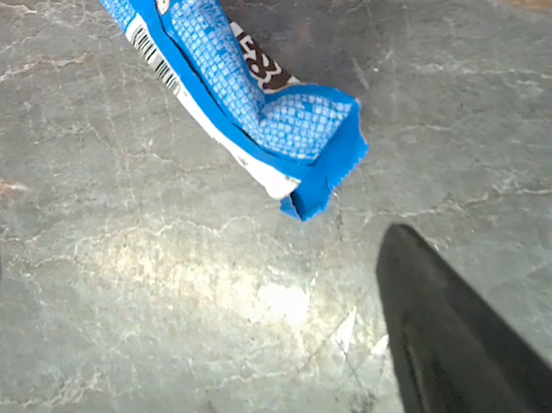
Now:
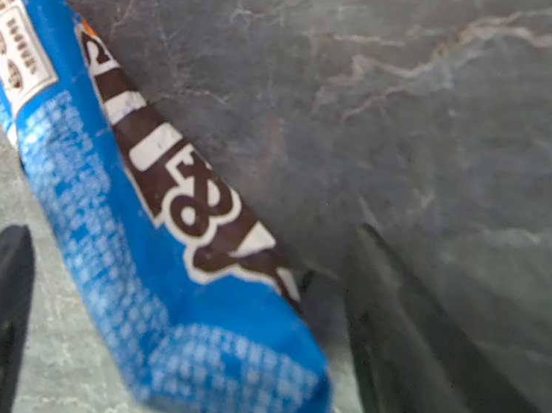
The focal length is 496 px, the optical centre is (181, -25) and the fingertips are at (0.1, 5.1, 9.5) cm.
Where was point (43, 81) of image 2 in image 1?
out of view
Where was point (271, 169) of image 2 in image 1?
[300, 47]
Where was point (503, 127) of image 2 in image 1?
[428, 13]
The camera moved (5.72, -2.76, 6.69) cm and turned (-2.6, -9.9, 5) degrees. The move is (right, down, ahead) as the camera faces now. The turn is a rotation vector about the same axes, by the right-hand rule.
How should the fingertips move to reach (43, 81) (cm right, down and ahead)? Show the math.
Match in image 1: out of view, so can't triangulate
Depth by eye: about 9.3 cm
Right of the camera = (x - centre x) * depth / focal length = (43 - 181) * 9.3 / 496 = -2.6 cm
Down from the camera = (y - centre y) * depth / focal length = (81 - (-25)) * 9.3 / 496 = 2.0 cm
From the fingertips = (right, down, depth) - fingertips = (-2.6, 2.0, 9.3) - (0.1, 5.1, 9.5) = (-2.7, -3.1, -0.2) cm
Would closing now pinch that exact spot? no
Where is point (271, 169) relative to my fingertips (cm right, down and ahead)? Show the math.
Match in image 1: (300, 47)
Lens distortion: small
With the camera's turn undone = (300, 47) rotated by (2.6, 9.9, -5) degrees = (400, 13)
Shift in y = 13 - 169 = -156 px
Pixels from centre = 13 - (-25) = 38 px
Depth = (focal length * move down - pixels from centre * move ahead) / shift = (496 * (-2.76) - 38 * 6.69) / (-156) = (-1368.96 - 254.22) / (-156) = -1623.18 / (-156) = 10.4 cm
Right of the camera: about 1.9 cm
Down from the camera: about 3.8 cm
From the fingertips = (right, down, depth) - fingertips = (1.9, 3.8, 10.4) - (0.1, 5.1, 9.5) = (1.8, -1.3, 0.9) cm
Would closing now pinch that exact spot? maybe
